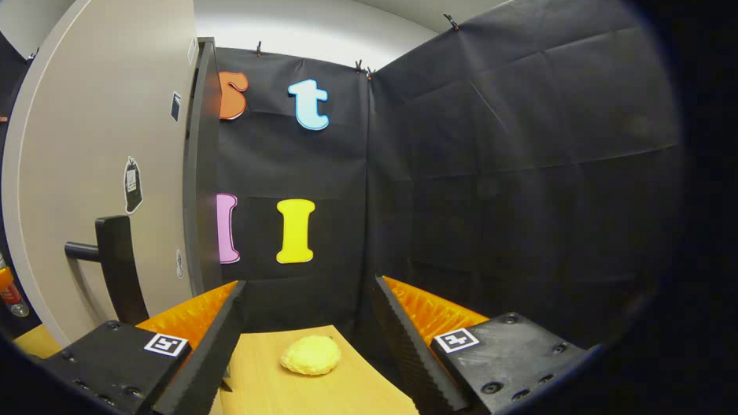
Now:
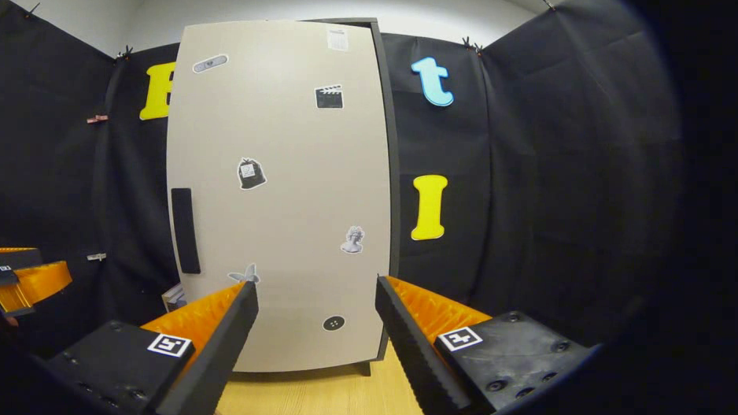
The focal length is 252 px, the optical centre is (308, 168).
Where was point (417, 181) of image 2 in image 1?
[281, 205]
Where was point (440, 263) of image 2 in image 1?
[312, 287]
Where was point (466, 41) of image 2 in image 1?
[358, 64]
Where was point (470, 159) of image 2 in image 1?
[344, 184]
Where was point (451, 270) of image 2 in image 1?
[321, 293]
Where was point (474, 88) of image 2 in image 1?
[356, 112]
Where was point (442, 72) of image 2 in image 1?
[321, 95]
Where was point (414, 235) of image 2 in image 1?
[279, 258]
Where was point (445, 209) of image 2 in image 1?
[313, 234]
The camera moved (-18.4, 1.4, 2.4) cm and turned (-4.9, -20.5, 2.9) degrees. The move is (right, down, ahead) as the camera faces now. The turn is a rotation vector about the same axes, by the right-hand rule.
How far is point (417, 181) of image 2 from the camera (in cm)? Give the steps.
In image 1: (281, 205)
Lens distortion: too large to triangulate
Depth: about 93.7 cm
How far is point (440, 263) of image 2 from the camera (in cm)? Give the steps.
In image 1: (312, 287)
Lens distortion: too large to triangulate
Depth: about 93.4 cm
